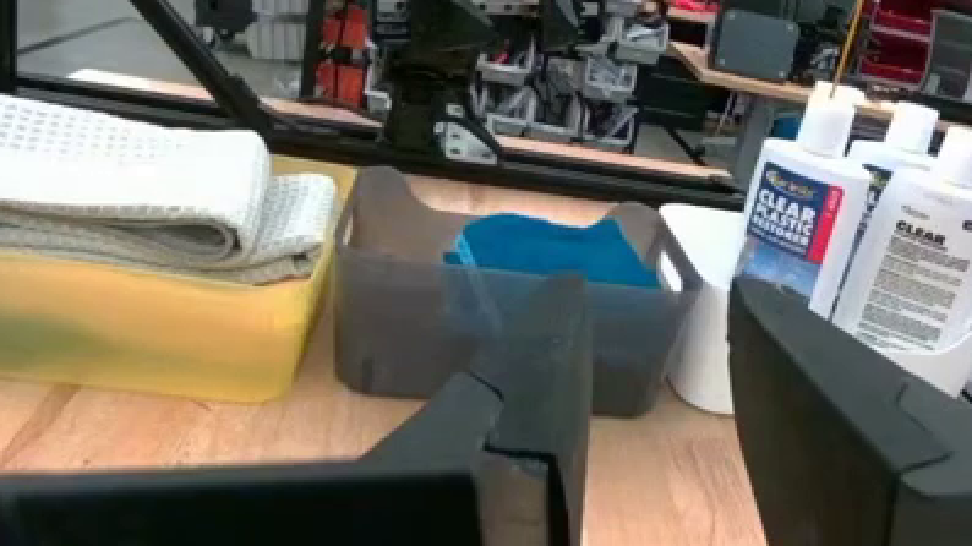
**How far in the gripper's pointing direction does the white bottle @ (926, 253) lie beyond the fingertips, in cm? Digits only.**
31.0

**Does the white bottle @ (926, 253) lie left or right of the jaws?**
right

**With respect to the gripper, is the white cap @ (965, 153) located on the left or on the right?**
right

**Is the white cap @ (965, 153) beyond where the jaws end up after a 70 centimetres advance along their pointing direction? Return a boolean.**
False

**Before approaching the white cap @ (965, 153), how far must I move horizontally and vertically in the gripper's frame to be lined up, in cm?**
20.1 to the right, then 9.2 down

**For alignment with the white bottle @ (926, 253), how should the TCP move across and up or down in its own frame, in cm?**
18.0 to the right, then 14.6 down

